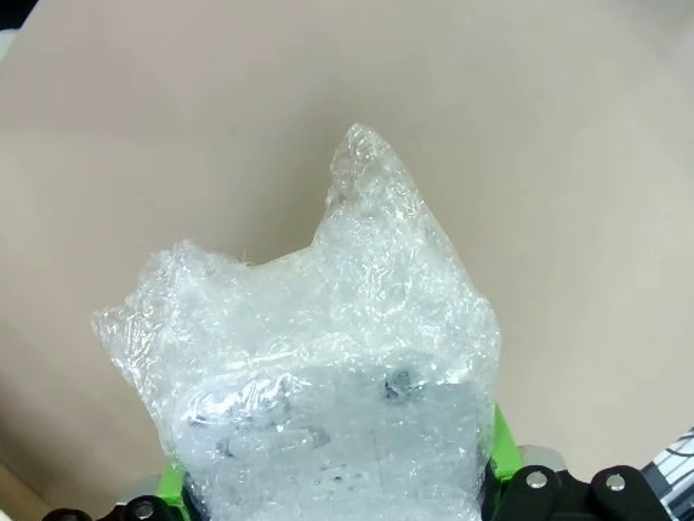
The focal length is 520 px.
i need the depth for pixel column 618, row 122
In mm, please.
293

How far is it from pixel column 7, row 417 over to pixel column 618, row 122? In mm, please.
573

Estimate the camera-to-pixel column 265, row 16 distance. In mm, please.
291

